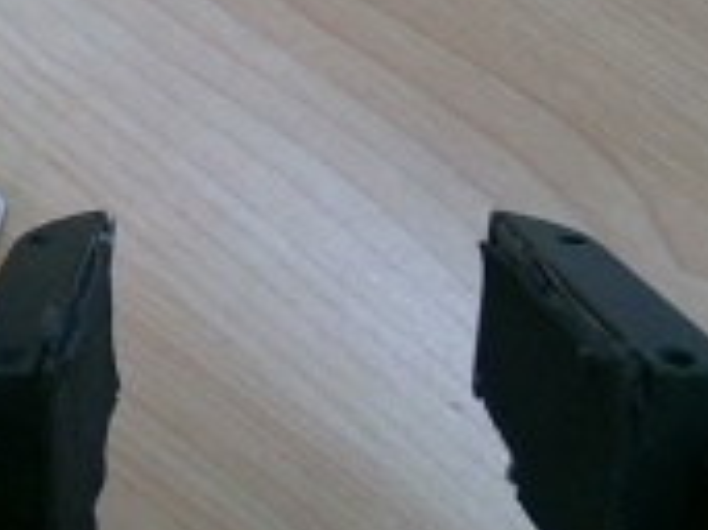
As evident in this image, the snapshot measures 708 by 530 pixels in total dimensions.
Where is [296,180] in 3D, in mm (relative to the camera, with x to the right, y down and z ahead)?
(-13, -19, 199)

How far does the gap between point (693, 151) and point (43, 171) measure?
0.470 ft

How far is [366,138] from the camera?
20.3cm

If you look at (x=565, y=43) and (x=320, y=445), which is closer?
(x=320, y=445)

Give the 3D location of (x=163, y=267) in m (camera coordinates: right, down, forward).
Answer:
(-0.041, 0.000, 0.191)

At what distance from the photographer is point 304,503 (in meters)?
0.18

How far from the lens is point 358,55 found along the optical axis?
20.8cm

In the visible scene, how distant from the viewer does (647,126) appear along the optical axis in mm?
208

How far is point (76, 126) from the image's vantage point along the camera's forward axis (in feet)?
0.65

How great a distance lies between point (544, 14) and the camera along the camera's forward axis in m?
0.21

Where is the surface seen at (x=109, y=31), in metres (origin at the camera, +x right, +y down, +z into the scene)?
(-0.058, -0.055, 0.205)

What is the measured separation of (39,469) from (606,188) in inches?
6.26

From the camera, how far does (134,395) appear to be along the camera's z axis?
0.18 meters

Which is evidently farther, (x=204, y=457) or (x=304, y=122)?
(x=304, y=122)

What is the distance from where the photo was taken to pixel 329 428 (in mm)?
185

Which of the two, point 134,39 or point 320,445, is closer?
point 320,445

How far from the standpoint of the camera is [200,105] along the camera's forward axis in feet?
0.66

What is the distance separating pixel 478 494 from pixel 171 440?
6.2 cm

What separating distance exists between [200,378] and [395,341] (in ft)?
0.14

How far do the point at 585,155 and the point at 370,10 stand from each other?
59 mm

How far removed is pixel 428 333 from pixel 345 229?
28 millimetres
